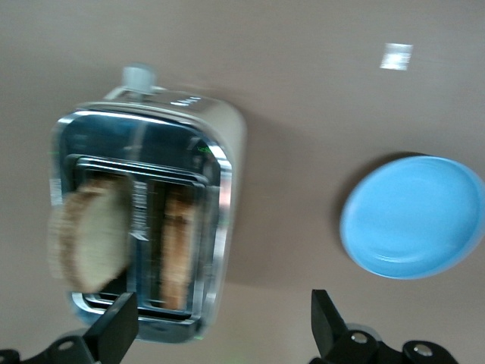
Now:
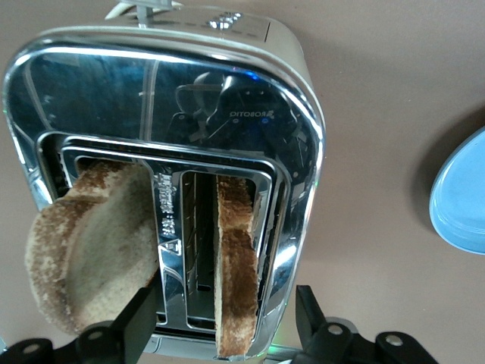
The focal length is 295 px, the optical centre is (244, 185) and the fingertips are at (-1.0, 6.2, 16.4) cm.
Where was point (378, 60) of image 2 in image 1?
[298, 129]
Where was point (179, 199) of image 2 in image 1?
[147, 199]
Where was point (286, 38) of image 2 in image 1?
[226, 113]
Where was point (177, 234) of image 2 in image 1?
[145, 223]
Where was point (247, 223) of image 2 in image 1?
[185, 213]
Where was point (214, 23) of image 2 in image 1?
[173, 103]
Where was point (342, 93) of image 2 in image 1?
[276, 151]
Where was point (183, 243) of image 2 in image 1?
[148, 229]
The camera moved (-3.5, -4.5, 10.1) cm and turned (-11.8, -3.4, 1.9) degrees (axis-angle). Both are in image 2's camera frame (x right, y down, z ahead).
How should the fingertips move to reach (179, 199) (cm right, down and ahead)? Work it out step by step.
Same point in image 1: (147, 199)
Lens distortion: small
Corrected for the turn = (147, 199) rotated by (11.8, 3.4, -1.9) degrees = (165, 141)
Shift in y = 141 − 199 = -58 px
Pixels from centre = 141 − 185 = -44 px
Depth = (focal length × move down − pixels from centre × move ahead) ÷ shift = (295 × (-4.5) − (-44) × 10.1) ÷ (-58) = (-1327.5 − (-444.4)) ÷ (-58) = -883.1 ÷ (-58) = 15.2 cm
Right of the camera = (x − centre x) × depth ÷ focal length = (179 − 244) × 15.2 ÷ 295 = -3.3 cm
Down from the camera = (y − centre y) × depth ÷ focal length = (199 − 185) × 15.2 ÷ 295 = 0.7 cm
Offset = (right, down, depth) − fingertips = (-3.3, 0.7, 15.2) − (-1.0, 6.2, 16.4) = (-2.3, -5.5, -1.2) cm
Is that point where the fingertips would close? no
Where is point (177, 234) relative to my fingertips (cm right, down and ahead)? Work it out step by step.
Same point in image 1: (145, 223)
Lens distortion: small
Corrected for the turn = (145, 223) rotated by (11.8, 3.4, -1.9) degrees = (165, 165)
Shift in y = 165 − 234 = -69 px
Pixels from centre = 165 − 185 = -20 px
Depth = (focal length × move down − pixels from centre × move ahead) ÷ shift = (295 × (-4.5) − (-20) × 10.1) ÷ (-69) = (-1327.5 − (-202)) ÷ (-69) = -1125.5 ÷ (-69) = 16.3 cm
Right of the camera = (x − centre x) × depth ÷ focal length = (177 − 244) × 16.3 ÷ 295 = -3.7 cm
Down from the camera = (y − centre y) × depth ÷ focal length = (234 − 185) × 16.3 ÷ 295 = 2.7 cm
Offset = (right, down, depth) − fingertips = (-3.7, 2.7, 16.3) − (-1.0, 6.2, 16.4) = (-2.7, -3.5, -0.1) cm
Is that point where the fingertips would close? no
